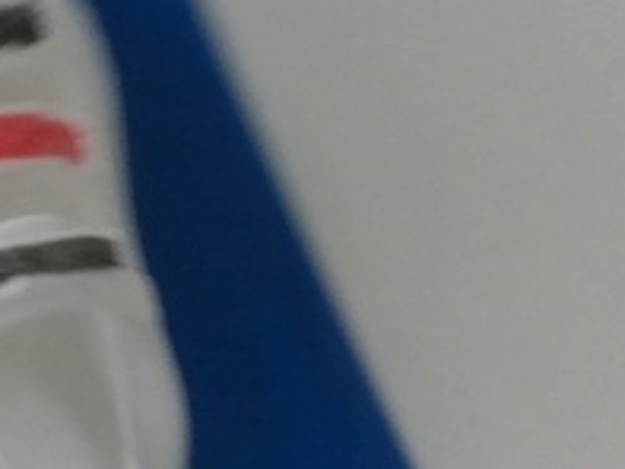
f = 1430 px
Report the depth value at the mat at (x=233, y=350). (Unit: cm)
Around 27.8 centimetres.
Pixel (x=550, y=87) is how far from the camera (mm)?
Estimated at 287 millimetres.
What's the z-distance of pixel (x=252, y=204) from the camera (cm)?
Roughly 27.6 centimetres.
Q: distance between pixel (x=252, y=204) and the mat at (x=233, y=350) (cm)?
Around 2.9 centimetres, point to point.
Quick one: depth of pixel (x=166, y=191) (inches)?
The depth is 10.7 inches.
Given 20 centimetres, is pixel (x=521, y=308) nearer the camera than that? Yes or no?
no
